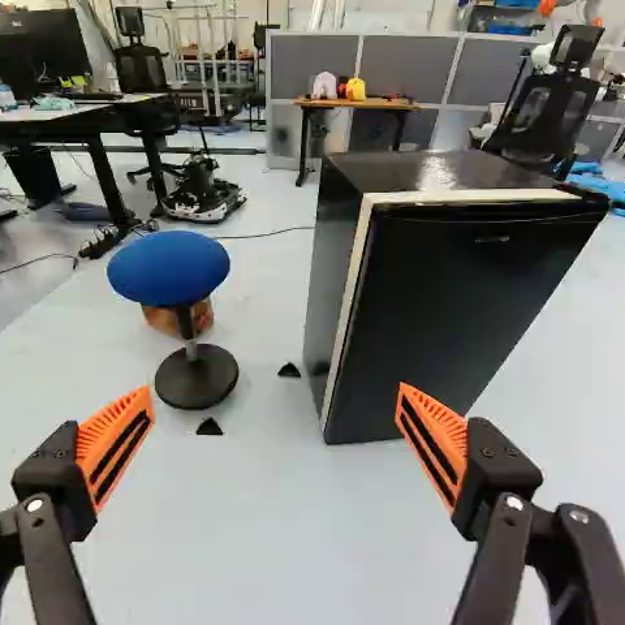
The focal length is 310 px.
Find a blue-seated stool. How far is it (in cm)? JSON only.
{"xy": [168, 270], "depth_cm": 83.8}
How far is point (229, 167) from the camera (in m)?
3.44
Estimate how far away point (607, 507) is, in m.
0.88
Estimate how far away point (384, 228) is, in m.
0.55
